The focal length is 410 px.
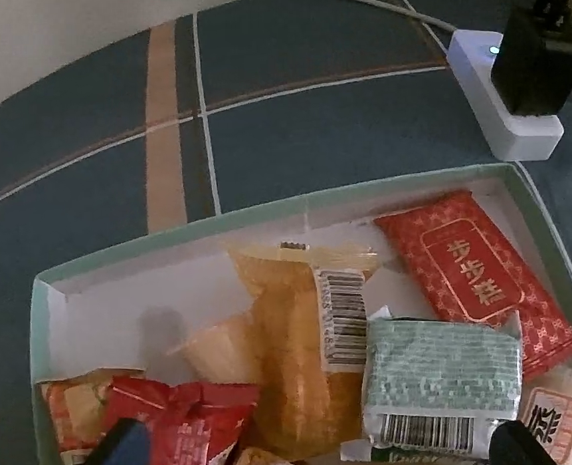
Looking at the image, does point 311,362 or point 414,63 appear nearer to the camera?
point 311,362

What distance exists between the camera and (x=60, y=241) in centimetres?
26.2

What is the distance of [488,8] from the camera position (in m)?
0.353

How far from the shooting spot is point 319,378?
0.153m

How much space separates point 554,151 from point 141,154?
30.7cm

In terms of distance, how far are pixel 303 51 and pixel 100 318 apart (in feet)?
0.844

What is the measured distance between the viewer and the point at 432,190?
22.7cm

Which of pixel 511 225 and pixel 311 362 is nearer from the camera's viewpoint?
pixel 311 362

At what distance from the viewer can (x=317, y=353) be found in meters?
0.157

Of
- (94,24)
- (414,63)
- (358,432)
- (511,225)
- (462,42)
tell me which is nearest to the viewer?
(358,432)

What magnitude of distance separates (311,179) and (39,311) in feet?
0.611

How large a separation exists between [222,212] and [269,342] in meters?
0.107

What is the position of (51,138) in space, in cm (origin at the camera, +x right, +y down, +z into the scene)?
(-20.9, -9.1, 31.8)

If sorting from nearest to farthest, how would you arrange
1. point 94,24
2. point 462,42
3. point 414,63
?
1. point 462,42
2. point 414,63
3. point 94,24

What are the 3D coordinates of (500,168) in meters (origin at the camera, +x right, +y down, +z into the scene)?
(0.126, -0.042, 0.220)

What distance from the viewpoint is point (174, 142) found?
28.9 centimetres

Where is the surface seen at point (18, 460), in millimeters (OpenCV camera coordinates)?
(-178, 136, 193)

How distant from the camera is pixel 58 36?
0.348 metres

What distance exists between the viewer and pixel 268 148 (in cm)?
27.5

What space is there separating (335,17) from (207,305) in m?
0.287

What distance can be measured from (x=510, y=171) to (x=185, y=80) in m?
0.257

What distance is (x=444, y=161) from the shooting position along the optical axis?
25.9cm

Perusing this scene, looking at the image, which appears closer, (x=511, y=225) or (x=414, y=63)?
(x=511, y=225)
